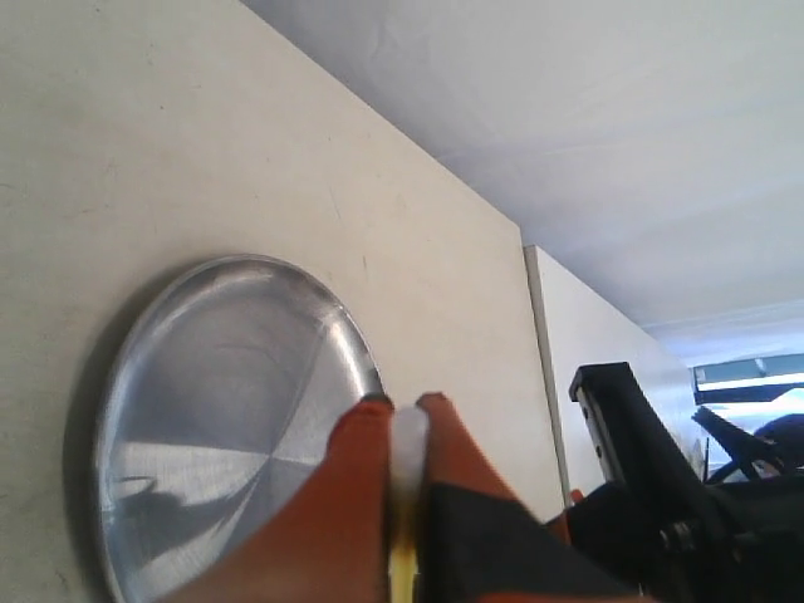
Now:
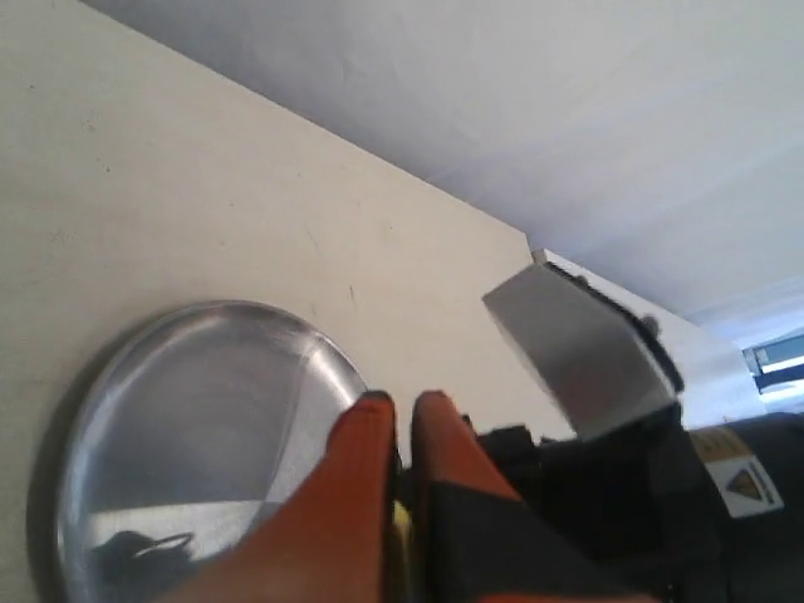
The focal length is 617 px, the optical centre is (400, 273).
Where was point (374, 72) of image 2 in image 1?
[407, 45]
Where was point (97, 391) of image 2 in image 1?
[139, 328]
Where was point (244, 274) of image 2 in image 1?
[273, 231]
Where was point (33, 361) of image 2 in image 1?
[80, 290]
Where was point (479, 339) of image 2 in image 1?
[468, 325]
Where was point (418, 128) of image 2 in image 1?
[437, 108]
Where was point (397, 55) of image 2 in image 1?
[433, 33]
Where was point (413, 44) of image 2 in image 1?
[452, 25]
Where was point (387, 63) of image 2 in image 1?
[422, 39]
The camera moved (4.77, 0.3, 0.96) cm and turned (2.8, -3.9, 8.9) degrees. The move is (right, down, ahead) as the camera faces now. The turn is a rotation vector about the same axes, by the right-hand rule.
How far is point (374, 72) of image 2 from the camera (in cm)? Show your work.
Match in image 1: (407, 45)
Lens distortion: small
With the camera's turn undone = (407, 45) rotated by (-2.8, 3.9, -8.9) degrees = (416, 77)
Shift in x = 416 − 374 = 42 px
Pixels from centre = 416 − 400 = 16 px
Depth = (focal length × move right − pixels from centre × move ahead) / shift = (617 × 4.77 − 16 × 0.96) / 42 = (2943.09 − 15.36) / 42 = 2927.73 / 42 = 69.7 cm
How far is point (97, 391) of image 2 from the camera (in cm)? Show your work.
Match in image 1: (139, 328)
Lens distortion: small
With the camera's turn undone = (139, 328) rotated by (-2.8, 3.9, -8.9) degrees = (199, 393)
Shift in x = 199 − 97 = 102 px
Pixels from centre = 199 − 400 = -201 px
Depth = (focal length × move right − pixels from centre × move ahead) / shift = (617 × 4.77 − (-201) × 0.96) / 102 = (2943.09 − (-192.96)) / 102 = 3136.05 / 102 = 30.7 cm
